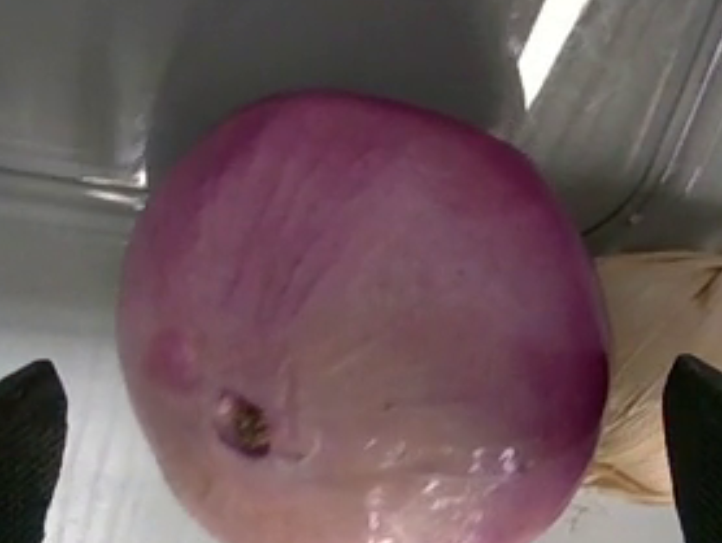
point <248, 398> depth value: 0.130 meters
range to point <128, 505>: 0.226 meters
true distance point <263, 432> to point <388, 362>: 0.019 meters
farther from camera (point <53, 458> vs point <388, 362>): point <53, 458>
camera range to point <263, 432>: 0.131 meters
depth of point <455, 494>: 0.130 meters
d(point <53, 458>, point <128, 505>): 0.082 meters
